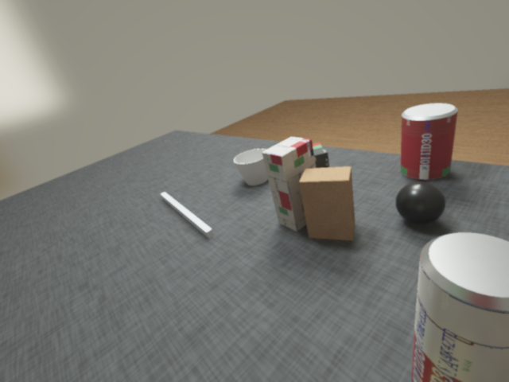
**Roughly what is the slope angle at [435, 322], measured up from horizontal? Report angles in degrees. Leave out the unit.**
90

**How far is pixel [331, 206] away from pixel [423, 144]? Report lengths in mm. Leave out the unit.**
201

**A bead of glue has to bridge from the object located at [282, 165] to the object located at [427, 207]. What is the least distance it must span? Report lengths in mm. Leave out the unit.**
106

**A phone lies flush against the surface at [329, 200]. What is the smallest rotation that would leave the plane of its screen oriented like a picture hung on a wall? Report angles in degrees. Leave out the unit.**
0

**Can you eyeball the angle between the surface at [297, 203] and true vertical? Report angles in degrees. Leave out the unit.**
0

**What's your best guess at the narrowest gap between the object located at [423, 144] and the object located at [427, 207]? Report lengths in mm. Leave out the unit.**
80

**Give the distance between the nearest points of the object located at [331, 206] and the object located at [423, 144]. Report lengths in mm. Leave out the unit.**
153

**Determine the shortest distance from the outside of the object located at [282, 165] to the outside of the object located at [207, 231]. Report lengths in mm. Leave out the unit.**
112

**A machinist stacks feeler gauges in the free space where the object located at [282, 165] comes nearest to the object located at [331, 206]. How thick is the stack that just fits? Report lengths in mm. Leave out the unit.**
6

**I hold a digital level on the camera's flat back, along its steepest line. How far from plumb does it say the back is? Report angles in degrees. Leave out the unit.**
27

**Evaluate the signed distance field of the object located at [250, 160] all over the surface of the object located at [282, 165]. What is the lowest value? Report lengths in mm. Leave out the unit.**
127

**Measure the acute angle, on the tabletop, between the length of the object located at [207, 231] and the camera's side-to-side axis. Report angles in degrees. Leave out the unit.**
53

